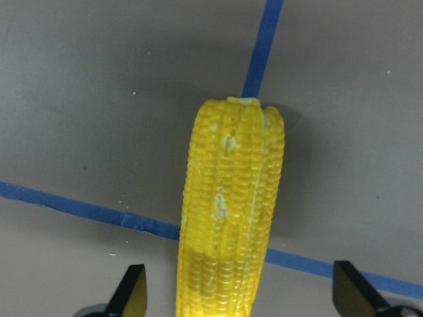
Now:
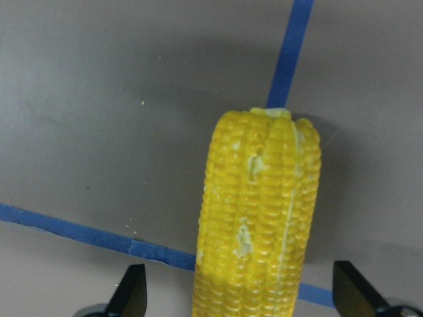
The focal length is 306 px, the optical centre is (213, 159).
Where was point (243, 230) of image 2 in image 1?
[219, 197]
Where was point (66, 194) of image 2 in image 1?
[65, 174]
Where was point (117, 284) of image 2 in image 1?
[111, 254]
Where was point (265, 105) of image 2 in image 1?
[240, 95]
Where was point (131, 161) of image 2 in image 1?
[124, 144]
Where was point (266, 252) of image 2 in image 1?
[238, 215]
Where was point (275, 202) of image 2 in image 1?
[246, 174]
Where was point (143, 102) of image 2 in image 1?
[134, 92]
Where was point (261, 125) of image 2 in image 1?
[234, 111]
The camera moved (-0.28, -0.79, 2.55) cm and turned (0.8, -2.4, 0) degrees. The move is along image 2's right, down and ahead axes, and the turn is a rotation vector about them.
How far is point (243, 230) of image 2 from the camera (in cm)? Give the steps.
In image 1: (219, 197)
Lens distortion: small
Without the rotation = (219, 197) rotated by (-0.8, 2.4, 0) degrees = (232, 201)
Parallax in y = 201 - 230 = -29 px
Pixels from centre = 201 - 159 = 42 px
Depth = (focal length * move down - pixels from centre * move ahead) / parallax = (306 * (-0.79) - 42 * 2.55) / (-29) = (-241.74 - 107.1) / (-29) = -348.84 / (-29) = 12.0 cm
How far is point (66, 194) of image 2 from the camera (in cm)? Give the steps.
In image 1: (65, 174)
Lens distortion: small
Without the rotation = (65, 174) rotated by (-0.8, 2.4, 0) degrees = (80, 178)
Parallax in y = 178 - 194 = -16 px
Pixels from centre = 178 - 159 = 19 px
Depth = (focal length * move down - pixels from centre * move ahead) / parallax = (306 * (-0.79) - 19 * 2.55) / (-16) = (-241.74 - 48.45) / (-16) = -290.19 / (-16) = 18.1 cm
